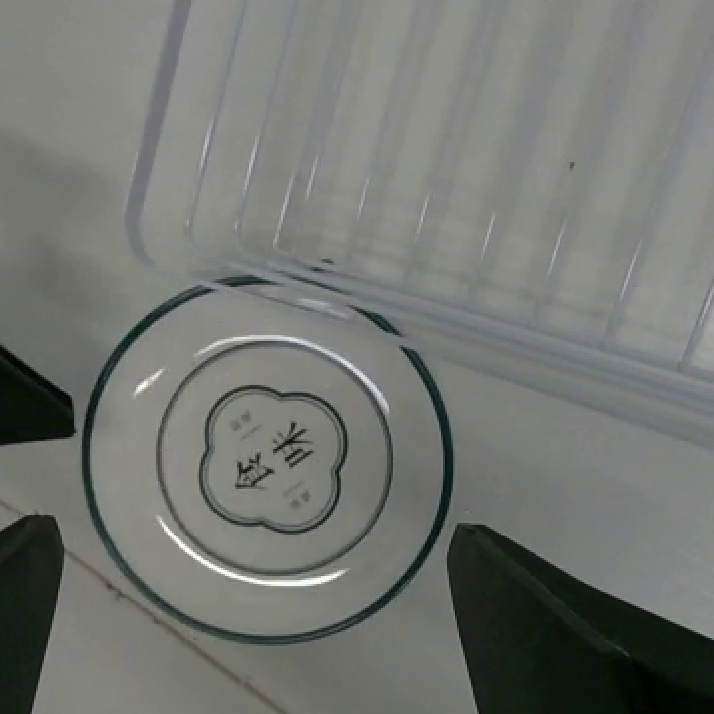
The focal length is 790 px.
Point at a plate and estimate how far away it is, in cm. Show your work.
Location: (254, 537)
Edge pixels: (226, 635), (304, 301)
Size in pixels = sqrt((304 - 226)^2 + (635 - 301)^2) = 343 px
Actual size: about 18.7 cm
Depth = focal length * actual size / size in pixels = 790 * 18.7 / 343 = 43.1 cm
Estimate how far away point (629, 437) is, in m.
0.328
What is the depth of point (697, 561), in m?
0.317
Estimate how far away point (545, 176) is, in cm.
34.2
